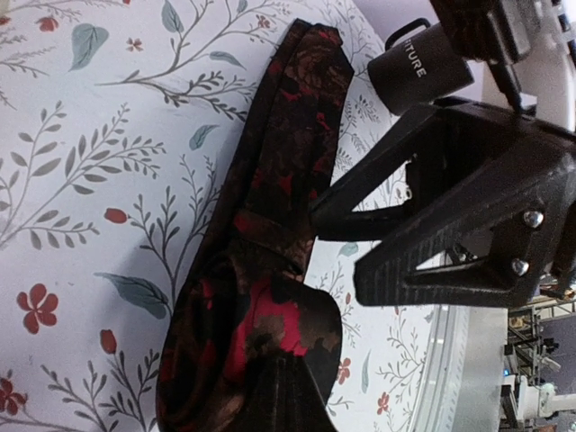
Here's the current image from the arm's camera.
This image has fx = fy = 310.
From where the picture was taken, the point at (529, 362) is about 2.11 m away.
distance from the point at (529, 362) to the point at (135, 42) is roughly 3.55 m
The real-world distance between the point at (228, 178) and the point at (274, 126) is approximately 0.05 m.
The camera's distance to the point at (228, 178) comes out to 0.15 m.
Weighing the point at (135, 42) against the point at (222, 360) for camera distance, the nearer is the point at (222, 360).
The camera is separated from the point at (140, 177) by 0.12 m.
